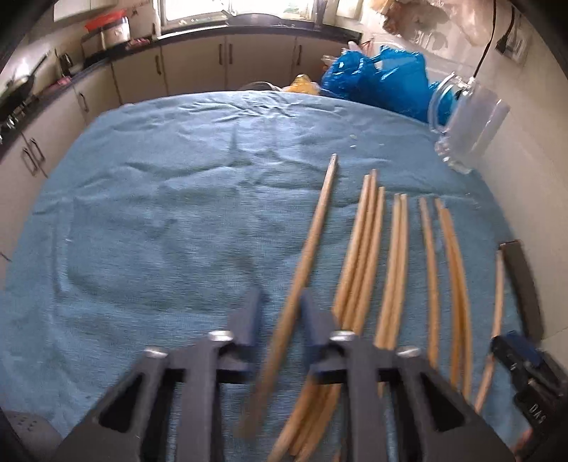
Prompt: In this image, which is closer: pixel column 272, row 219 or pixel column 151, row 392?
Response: Pixel column 151, row 392.

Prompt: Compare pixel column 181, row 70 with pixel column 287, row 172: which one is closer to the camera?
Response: Pixel column 287, row 172.

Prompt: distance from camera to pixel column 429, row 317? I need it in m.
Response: 0.127 metres.

